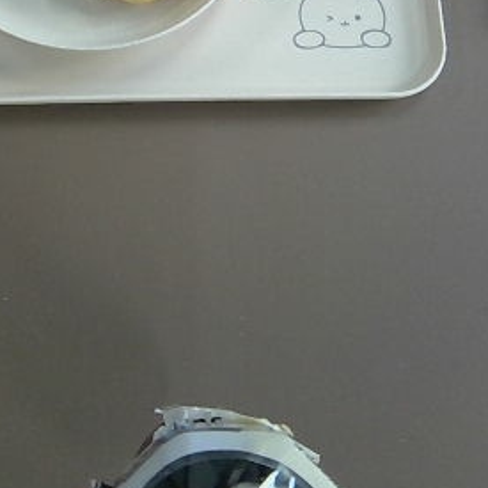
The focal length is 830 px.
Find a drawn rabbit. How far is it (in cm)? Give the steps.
Pixel: (343, 11)
Endpoints: (303, 2), (379, 0)
Span in the image = √((379 − 303)² + (2 − 0)²) = 76 px
Real span ≈ 4.8 cm
Distance from the camera = focal length × real span / span in the image = 830 × 4.8 / 76 = 52.4 cm
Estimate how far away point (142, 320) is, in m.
0.447
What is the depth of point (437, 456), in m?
0.439
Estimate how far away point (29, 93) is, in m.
0.475
